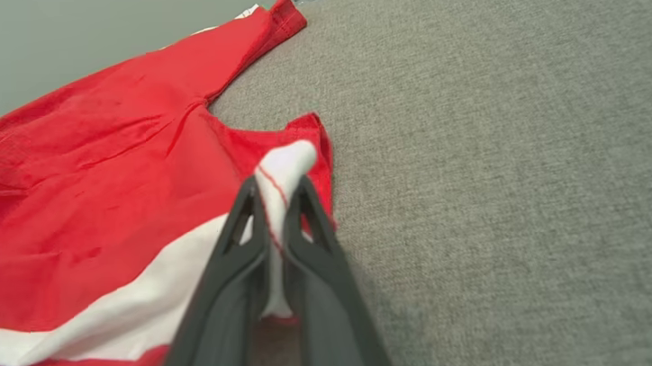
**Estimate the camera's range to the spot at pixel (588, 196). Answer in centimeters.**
14.6 cm.

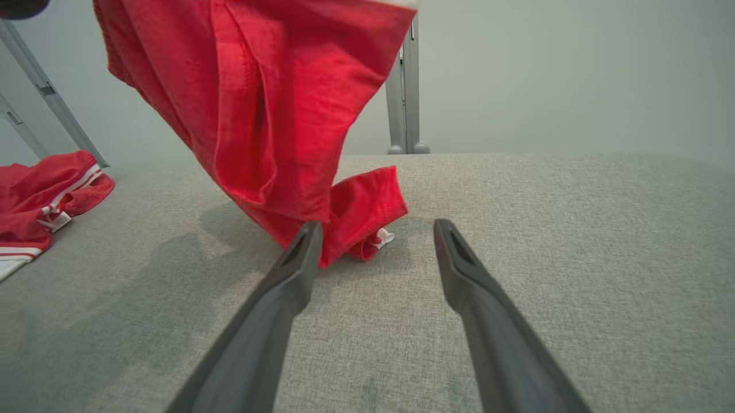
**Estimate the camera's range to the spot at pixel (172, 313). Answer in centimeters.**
20.3 cm.

